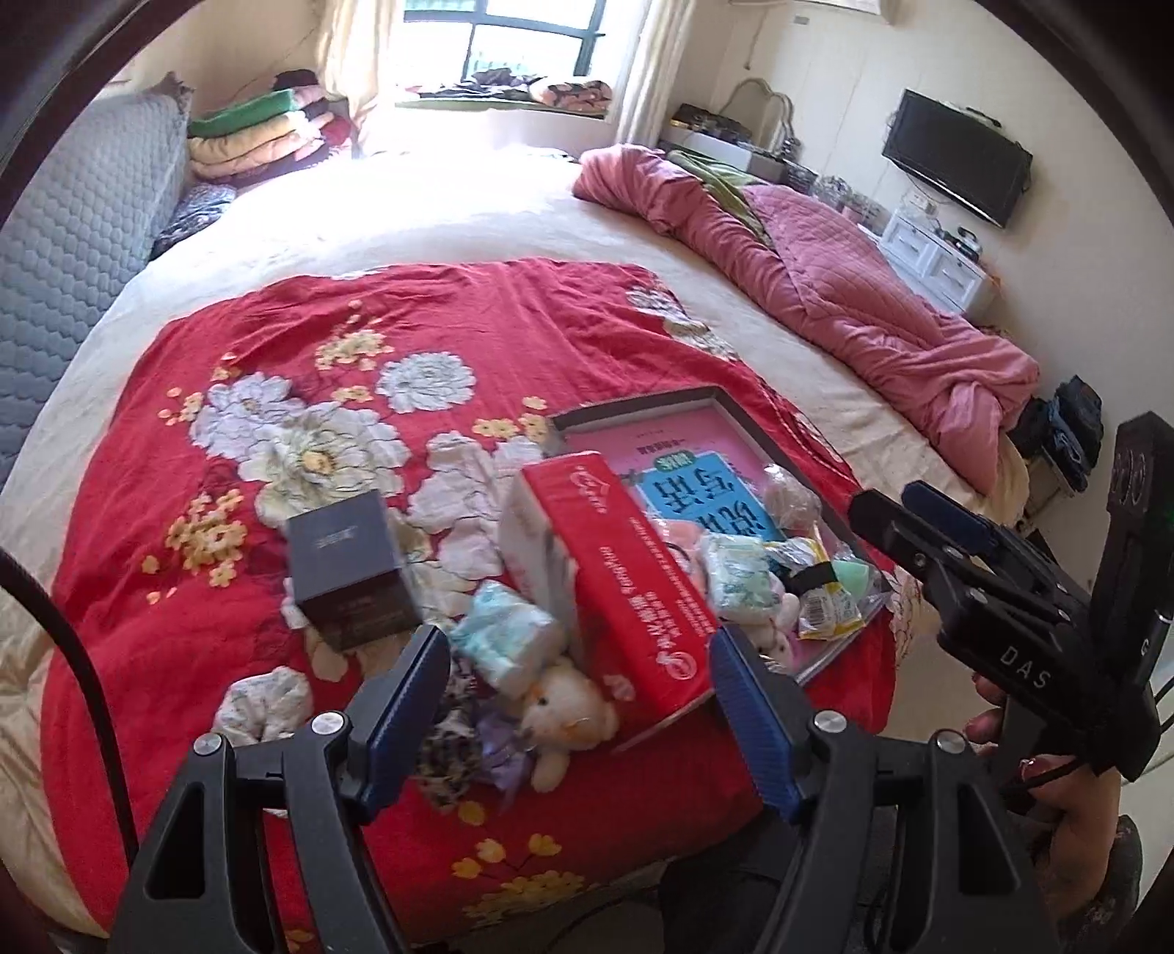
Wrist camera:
> Looking at the picture, what's the actual width of the red tissue pack at (585, 555)? Tell me briefly.
Just about 8.0 centimeters.
> Estimate depth: the dark box at (348, 571). Tell me briefly.
About 24.6 centimeters.
